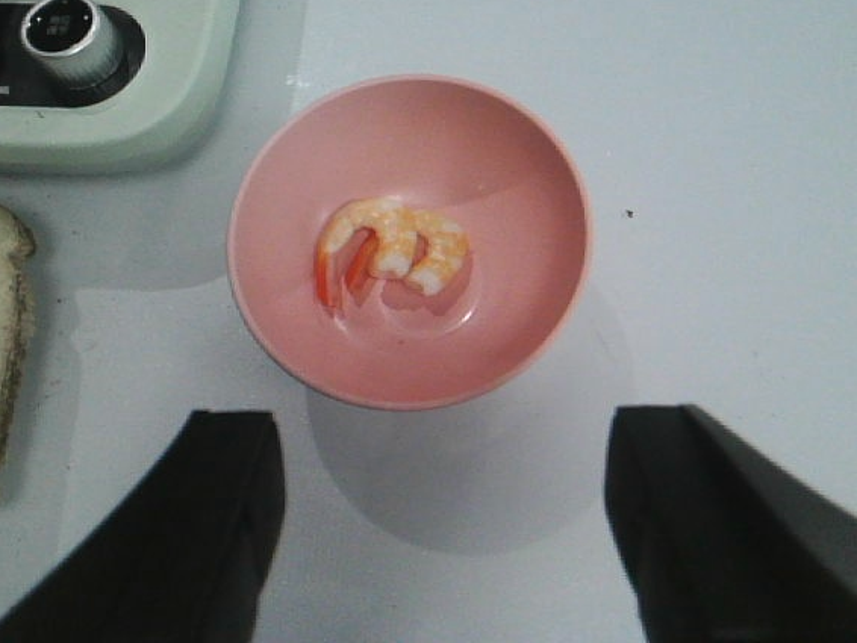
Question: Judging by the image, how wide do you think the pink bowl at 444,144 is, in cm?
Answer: 13.3 cm

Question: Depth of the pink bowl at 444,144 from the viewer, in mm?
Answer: 318 mm

